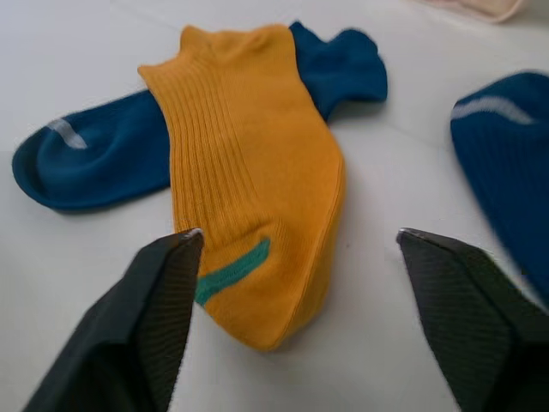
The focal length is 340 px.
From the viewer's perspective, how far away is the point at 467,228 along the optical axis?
0.445ft

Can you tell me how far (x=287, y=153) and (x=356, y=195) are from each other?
36mm

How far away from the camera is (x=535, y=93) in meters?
0.162

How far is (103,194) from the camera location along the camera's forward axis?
0.519ft

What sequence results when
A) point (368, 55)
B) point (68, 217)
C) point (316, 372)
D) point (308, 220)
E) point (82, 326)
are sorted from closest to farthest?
point (82, 326)
point (316, 372)
point (308, 220)
point (68, 217)
point (368, 55)

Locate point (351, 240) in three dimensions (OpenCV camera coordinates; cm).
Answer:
(3.0, 1.4, 13.2)

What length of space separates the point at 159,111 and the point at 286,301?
0.133 m

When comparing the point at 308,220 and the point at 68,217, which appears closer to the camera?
the point at 308,220

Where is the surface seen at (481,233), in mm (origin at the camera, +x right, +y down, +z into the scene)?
(83, 12, 134)

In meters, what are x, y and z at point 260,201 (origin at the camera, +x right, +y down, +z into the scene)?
(-0.006, -0.001, 0.138)

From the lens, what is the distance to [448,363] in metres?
0.074

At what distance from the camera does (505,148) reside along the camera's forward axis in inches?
5.75

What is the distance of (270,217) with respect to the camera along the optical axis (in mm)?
133

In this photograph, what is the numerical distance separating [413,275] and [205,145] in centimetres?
11.2

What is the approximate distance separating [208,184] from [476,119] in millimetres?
130

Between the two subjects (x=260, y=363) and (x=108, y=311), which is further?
(x=260, y=363)

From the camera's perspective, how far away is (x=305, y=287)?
11.2 centimetres

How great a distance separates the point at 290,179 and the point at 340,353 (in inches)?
2.77

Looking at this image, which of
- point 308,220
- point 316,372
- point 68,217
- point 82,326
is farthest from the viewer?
point 68,217

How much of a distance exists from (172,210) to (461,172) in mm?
133

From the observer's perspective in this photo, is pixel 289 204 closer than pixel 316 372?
No

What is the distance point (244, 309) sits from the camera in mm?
112

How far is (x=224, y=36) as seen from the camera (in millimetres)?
231
